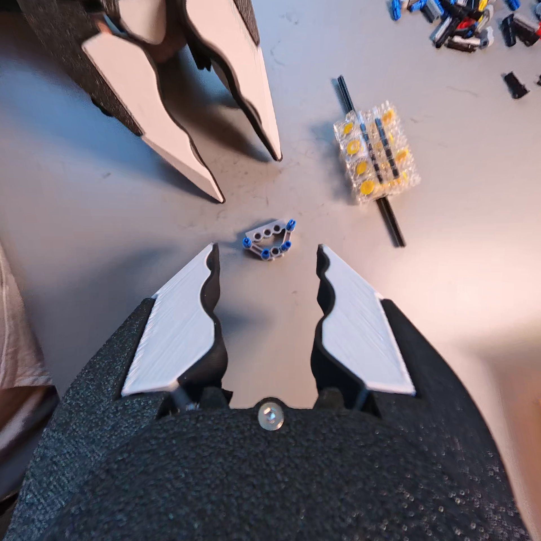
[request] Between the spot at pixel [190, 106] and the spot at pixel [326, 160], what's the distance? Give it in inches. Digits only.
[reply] 5
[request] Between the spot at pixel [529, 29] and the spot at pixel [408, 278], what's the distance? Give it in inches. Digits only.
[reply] 10
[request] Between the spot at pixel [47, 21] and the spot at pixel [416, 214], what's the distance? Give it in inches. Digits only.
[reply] 10
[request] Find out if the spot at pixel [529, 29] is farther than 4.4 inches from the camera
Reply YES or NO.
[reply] YES
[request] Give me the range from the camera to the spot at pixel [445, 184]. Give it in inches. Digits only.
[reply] 8
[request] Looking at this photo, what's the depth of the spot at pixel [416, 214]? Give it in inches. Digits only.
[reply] 7
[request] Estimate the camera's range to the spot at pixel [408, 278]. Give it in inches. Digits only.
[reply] 7
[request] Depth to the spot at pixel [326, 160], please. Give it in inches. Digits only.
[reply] 7
